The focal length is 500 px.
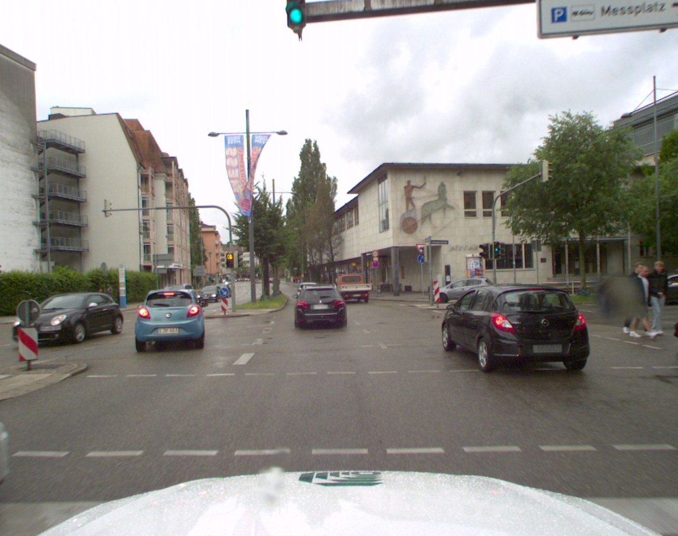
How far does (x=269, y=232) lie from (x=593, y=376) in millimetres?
25841

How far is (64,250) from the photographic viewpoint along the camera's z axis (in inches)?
2151

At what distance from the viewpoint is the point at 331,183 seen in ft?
209

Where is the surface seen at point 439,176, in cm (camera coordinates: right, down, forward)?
(783, -705, 3961)

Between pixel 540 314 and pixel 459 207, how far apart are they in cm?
3353

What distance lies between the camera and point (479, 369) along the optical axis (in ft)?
27.9

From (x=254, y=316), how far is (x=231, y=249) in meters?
4.36

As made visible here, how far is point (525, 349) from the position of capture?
7764mm

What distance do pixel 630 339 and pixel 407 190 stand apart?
2809 cm

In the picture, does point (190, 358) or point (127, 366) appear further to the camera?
point (190, 358)

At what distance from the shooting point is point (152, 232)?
6186 cm

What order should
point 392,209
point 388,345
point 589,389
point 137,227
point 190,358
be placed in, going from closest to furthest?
1. point 589,389
2. point 190,358
3. point 388,345
4. point 392,209
5. point 137,227

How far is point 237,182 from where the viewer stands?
96.8ft

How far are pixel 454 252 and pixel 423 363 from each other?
103ft

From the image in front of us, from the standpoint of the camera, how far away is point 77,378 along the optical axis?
345 inches

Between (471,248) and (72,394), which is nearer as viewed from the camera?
(72,394)

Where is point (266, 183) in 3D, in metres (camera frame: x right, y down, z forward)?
(-4.83, -5.54, 33.49)

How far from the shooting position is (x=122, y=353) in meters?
11.7

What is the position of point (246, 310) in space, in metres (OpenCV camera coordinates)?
(-5.09, 2.29, 27.26)

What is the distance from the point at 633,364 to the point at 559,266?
127ft

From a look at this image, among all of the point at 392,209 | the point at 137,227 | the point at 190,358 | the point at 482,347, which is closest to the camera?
the point at 482,347

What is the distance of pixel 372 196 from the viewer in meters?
44.0

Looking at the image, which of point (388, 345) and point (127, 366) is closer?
point (127, 366)
